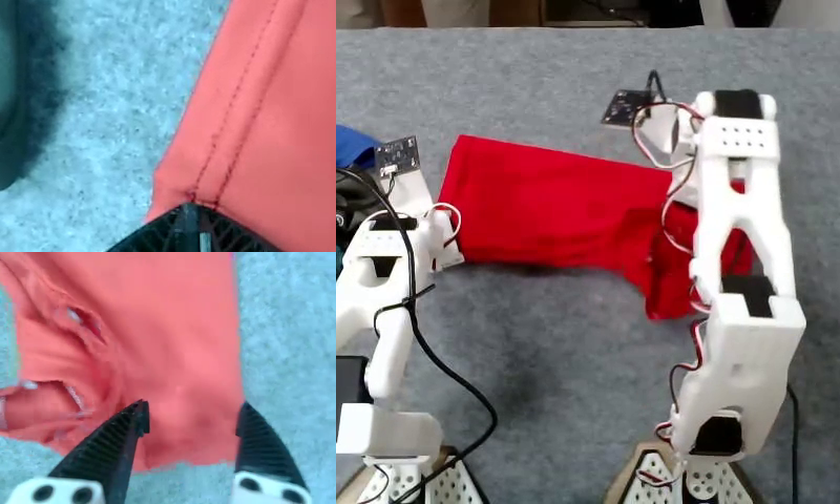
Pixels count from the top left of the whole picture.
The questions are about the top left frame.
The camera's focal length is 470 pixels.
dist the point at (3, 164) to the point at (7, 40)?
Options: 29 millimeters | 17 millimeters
29 millimeters
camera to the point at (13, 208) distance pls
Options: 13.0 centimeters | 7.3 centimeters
13.0 centimeters
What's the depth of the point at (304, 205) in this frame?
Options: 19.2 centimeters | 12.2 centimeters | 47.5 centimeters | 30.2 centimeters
12.2 centimeters
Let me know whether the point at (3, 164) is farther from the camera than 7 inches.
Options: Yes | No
No
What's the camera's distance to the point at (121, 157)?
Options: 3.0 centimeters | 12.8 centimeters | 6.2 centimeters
12.8 centimeters
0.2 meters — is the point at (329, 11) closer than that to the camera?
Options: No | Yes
Yes
